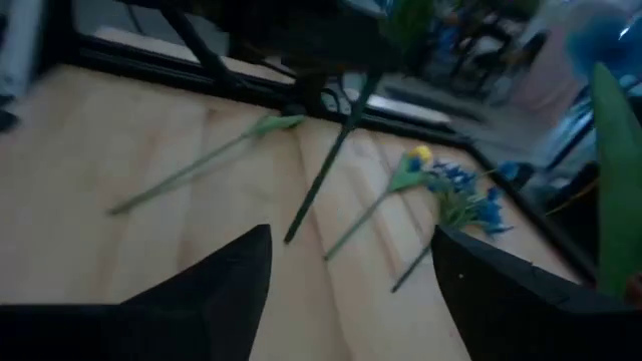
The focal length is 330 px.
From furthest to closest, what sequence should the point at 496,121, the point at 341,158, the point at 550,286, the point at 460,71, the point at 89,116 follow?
1. the point at 460,71
2. the point at 496,121
3. the point at 341,158
4. the point at 89,116
5. the point at 550,286

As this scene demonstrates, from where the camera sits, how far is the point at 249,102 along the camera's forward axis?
0.523m

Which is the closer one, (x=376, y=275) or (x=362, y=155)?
(x=376, y=275)

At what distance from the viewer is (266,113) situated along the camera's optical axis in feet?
1.697

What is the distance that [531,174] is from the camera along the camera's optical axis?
626mm

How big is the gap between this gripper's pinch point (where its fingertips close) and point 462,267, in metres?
0.035

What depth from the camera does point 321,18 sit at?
0.162 m

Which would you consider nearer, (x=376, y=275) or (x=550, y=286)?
(x=550, y=286)

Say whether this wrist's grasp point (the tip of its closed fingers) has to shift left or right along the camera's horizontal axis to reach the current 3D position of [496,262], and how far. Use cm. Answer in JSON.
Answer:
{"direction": "right", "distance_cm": 3.0}

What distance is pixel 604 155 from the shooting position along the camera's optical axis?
13.9 cm

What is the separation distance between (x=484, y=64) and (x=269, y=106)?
4.510 m

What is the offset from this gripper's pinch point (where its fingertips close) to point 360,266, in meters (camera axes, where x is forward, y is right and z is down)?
(0.228, 0.027, 0.069)

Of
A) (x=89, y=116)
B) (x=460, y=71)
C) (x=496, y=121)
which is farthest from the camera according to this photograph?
(x=460, y=71)

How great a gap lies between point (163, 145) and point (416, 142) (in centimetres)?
44.3

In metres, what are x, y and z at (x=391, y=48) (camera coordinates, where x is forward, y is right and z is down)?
(0.160, 0.033, -0.066)

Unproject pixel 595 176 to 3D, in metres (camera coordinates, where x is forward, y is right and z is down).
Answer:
(1.861, 1.562, -0.028)

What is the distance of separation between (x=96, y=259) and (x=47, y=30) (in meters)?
0.337

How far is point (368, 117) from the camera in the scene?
0.605 metres

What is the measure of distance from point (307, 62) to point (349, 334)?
0.218 m

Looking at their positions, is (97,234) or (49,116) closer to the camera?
(97,234)

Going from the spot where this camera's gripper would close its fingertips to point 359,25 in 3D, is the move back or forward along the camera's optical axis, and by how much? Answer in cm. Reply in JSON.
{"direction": "forward", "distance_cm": 5.2}

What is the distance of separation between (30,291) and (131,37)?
0.478m

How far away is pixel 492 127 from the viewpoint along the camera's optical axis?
11.585ft

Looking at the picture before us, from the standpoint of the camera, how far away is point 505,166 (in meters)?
0.610

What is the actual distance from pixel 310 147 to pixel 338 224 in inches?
6.00

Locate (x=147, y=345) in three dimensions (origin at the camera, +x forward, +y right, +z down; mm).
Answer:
(44, -24, 22)

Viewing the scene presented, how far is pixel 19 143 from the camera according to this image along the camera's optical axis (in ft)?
1.031
